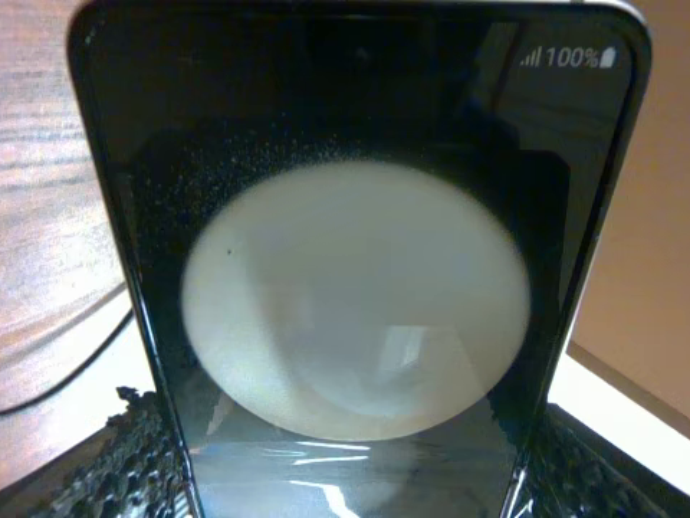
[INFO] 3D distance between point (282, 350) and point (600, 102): 6.1 cm
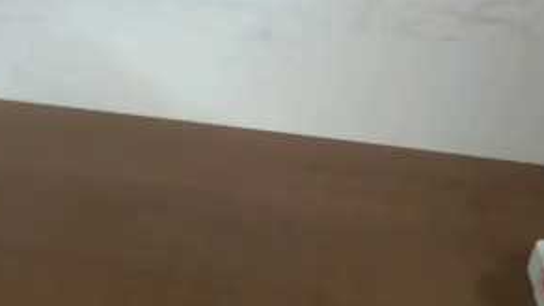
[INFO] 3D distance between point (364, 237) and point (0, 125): 38.6 cm
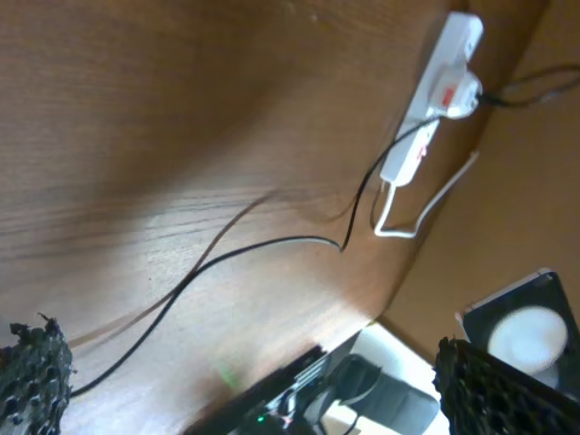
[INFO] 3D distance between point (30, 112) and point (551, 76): 85.0 cm
